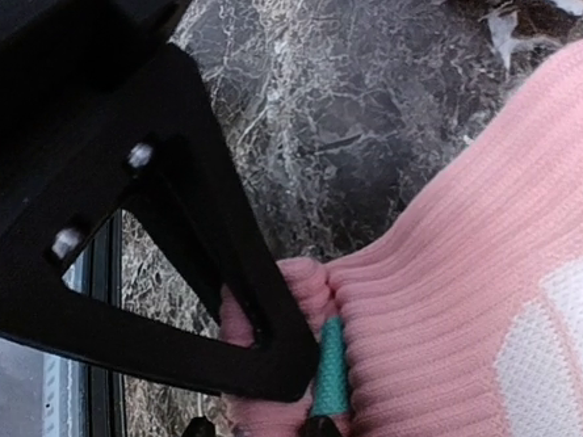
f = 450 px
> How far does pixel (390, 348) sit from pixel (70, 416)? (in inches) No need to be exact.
Pixel (70, 416) and pixel (390, 348) sit about 8 in from each other.
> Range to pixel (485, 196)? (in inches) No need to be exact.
Pixel (485, 196) appears at a camera distance of 3 in.
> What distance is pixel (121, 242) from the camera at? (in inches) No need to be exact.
The depth of pixel (121, 242) is 9 in.
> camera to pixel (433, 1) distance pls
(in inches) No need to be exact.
Pixel (433, 1) appears at a camera distance of 5 in.
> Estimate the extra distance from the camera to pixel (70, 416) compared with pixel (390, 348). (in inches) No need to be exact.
The distance from the camera to pixel (70, 416) minus the distance to pixel (390, 348) comes out to 5 in.
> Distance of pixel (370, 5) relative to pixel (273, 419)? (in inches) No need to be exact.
The segment joining pixel (273, 419) and pixel (370, 5) has a length of 5 in.
